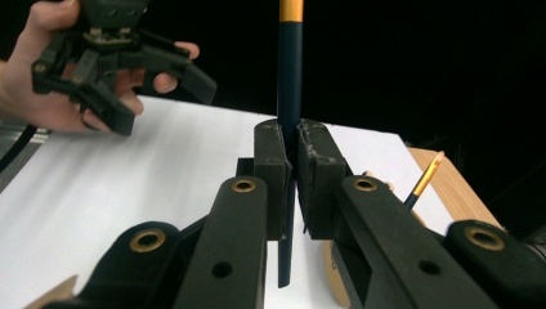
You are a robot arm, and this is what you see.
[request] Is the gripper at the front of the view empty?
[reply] No, it is not.
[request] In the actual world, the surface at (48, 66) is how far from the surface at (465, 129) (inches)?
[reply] Looks like 56.9 inches.
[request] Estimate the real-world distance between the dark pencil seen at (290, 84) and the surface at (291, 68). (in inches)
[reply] ~0.2 inches
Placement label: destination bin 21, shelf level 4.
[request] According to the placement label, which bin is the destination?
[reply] The destination is bin 21.
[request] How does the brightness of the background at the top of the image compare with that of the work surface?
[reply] The background is much darker.
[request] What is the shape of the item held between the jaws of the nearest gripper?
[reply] Long, thin and straight.
